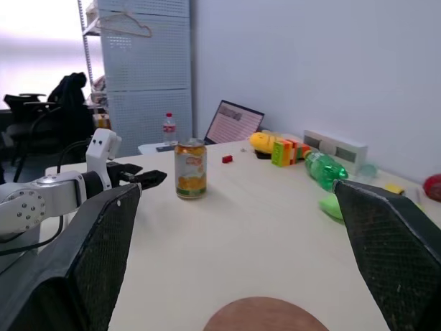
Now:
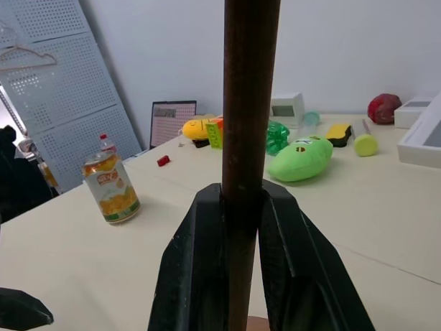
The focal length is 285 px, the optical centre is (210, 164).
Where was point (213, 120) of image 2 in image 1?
[280, 140]
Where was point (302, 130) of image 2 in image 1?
[358, 178]
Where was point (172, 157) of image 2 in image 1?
[235, 158]
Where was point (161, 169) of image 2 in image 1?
[223, 165]
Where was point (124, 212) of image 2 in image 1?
[194, 192]
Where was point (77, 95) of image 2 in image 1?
[157, 70]
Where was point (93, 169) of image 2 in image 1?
[185, 150]
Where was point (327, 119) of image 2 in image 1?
[383, 176]
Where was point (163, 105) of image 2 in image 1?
[231, 106]
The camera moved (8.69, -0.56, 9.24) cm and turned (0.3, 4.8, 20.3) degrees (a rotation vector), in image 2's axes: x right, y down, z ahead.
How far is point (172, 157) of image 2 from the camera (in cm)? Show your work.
Match in image 1: (235, 158)
Lens distortion: small
With the camera's turn undone = (235, 158) rotated by (-0.3, -4.8, -20.3) degrees = (208, 155)
Disparity in x = 208 - 172 = 36 px
Pixels from centre = 208 - 210 = -2 px
Depth = (focal length × move right - pixels from centre × move ahead) / disparity = (285 × 8.69 - (-2) × 9.24) / 36 = (2476.65 - (-18.48)) / 36 = 2495.13 / 36 = 69.3 cm
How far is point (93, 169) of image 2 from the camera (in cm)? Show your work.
Match in image 1: (185, 150)
Lens distortion: small
With the camera's turn undone = (185, 150) rotated by (-0.3, -4.8, -20.3) degrees = (158, 165)
Disparity in x = 158 - 93 = 65 px
Pixels from centre = 158 - 210 = -52 px
Depth = (focal length × move right - pixels from centre × move ahead) / disparity = (285 × 8.69 - (-52) × 9.24) / 65 = (2476.65 - (-480.48)) / 65 = 2957.13 / 65 = 45.5 cm
